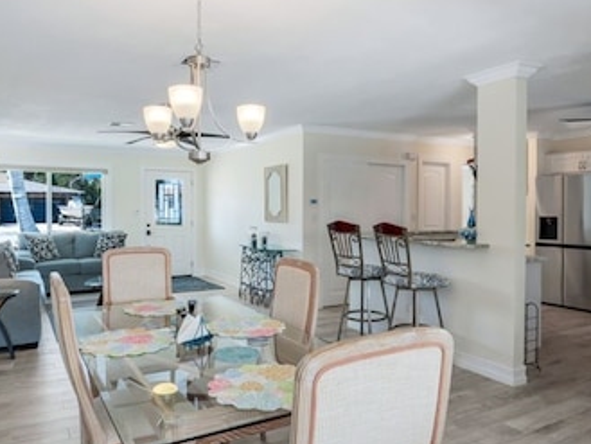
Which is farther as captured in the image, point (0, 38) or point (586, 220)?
point (586, 220)

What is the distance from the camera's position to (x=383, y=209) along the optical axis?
681 cm

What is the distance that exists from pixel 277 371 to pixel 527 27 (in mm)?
2390

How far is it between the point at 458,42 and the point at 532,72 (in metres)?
0.88

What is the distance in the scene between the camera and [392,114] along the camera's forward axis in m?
5.46

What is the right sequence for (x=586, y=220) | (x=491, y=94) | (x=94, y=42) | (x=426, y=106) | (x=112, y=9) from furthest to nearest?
(x=586, y=220)
(x=426, y=106)
(x=491, y=94)
(x=94, y=42)
(x=112, y=9)

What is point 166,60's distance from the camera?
11.3ft

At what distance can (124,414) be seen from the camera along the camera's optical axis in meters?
1.57

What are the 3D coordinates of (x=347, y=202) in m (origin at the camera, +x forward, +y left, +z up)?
(6.54, -0.67, 0.26)

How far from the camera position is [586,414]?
317cm

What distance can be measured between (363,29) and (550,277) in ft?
16.2

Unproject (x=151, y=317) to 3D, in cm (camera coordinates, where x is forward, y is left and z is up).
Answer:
(274, 80, -53)

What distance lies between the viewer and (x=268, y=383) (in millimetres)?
1763

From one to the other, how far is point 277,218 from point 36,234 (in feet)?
12.0

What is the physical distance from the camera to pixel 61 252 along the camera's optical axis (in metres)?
7.38

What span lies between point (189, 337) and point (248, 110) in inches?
47.0

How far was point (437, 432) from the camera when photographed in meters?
1.26

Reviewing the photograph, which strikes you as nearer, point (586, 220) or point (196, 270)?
point (586, 220)

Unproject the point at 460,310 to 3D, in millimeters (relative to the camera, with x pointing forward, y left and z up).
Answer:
(4124, -1344, -719)

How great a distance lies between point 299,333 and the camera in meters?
2.47

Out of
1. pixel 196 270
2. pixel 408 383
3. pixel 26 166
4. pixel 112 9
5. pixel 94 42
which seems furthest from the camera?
pixel 196 270

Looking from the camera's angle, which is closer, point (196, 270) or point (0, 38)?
point (0, 38)

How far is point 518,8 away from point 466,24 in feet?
0.98
